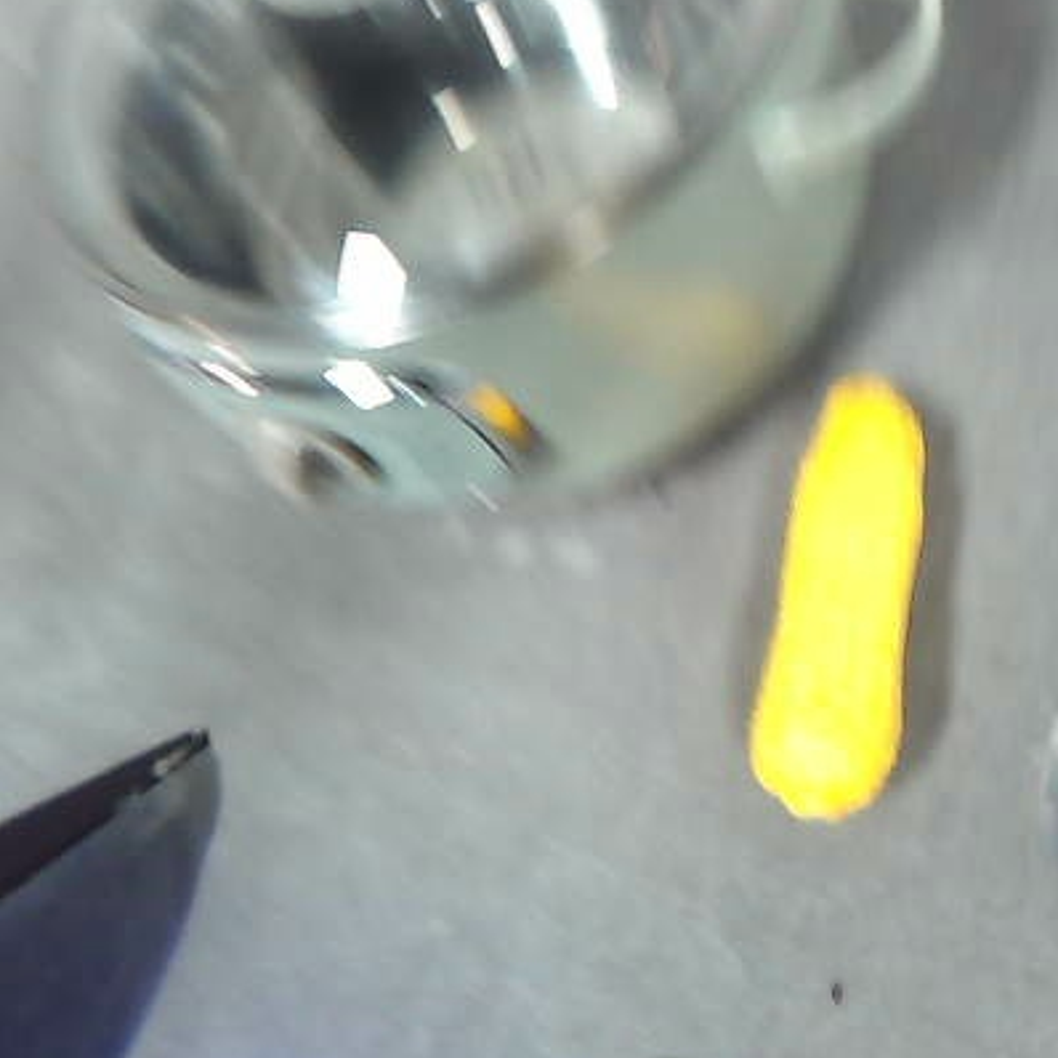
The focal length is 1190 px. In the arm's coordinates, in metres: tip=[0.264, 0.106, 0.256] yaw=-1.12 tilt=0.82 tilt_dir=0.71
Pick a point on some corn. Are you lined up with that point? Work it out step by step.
Corn: pixel (846, 594)
Spot straight below the gripper: (869, 973)
Offset right in the picture ≈ 0.001 m
Offset up in the picture ≈ 0.104 m
Picture right, in the arm's axes = (cos(yaw), sin(yaw)) = (cos(-1.12), sin(-1.12)) = (0.436, -0.900)
Picture up, in the arm's axes = (-sin(yaw), cos(yaw)) = (0.900, 0.436)
Move = offset right × picture right + offset up × picture up = 0.001 × (0.436, -0.900) + 0.104 × (0.900, 0.436) = (0.094, 0.044) m
Goal = tip + move = (0.264, 0.106) + (0.094, 0.044) = (0.358, 0.150) m
Distance to move = √(0.094² + 0.044²) = 0.104 m
Lined up (within 0.02 m)? 0.104 ≥ 0.02, so no
